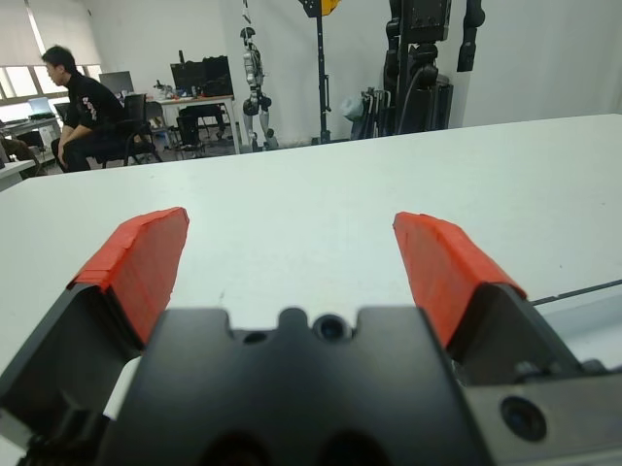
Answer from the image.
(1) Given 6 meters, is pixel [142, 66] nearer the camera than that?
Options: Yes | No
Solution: Yes
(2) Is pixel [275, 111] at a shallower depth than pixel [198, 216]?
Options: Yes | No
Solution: No
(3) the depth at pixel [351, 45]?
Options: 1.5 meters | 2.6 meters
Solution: 2.6 meters
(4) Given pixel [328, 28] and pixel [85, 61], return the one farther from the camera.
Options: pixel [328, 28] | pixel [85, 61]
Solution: pixel [85, 61]
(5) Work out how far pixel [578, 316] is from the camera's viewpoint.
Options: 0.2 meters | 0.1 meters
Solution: 0.2 meters
